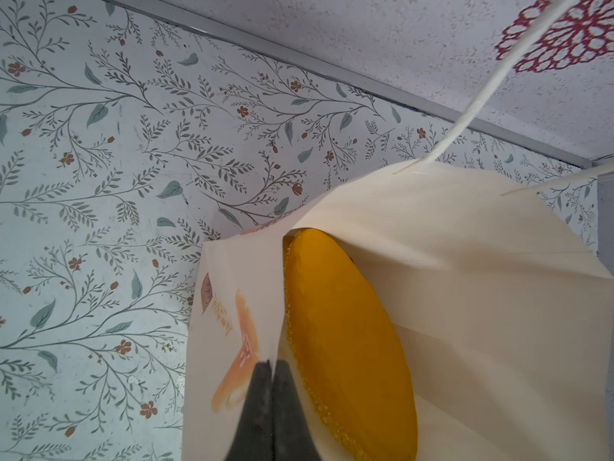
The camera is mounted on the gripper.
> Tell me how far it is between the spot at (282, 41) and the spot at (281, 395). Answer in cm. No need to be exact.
It comes to 45 cm.
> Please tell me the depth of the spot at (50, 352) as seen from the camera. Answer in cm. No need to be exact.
Depth: 25 cm.
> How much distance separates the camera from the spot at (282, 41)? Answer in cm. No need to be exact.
39 cm, roughly.
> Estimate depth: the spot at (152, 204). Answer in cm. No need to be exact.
Roughly 30 cm from the viewpoint.
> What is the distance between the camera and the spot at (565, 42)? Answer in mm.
I'd say 409 mm.
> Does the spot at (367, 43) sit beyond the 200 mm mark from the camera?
Yes
